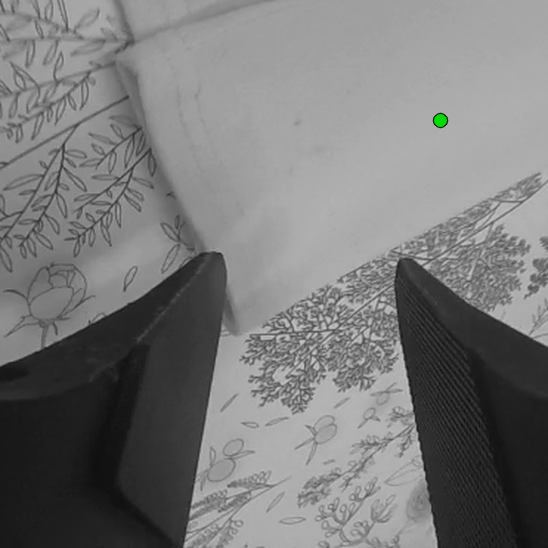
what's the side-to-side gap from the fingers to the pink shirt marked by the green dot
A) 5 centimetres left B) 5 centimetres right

B)

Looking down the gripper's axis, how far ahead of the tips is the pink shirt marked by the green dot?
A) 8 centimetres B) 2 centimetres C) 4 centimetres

A)

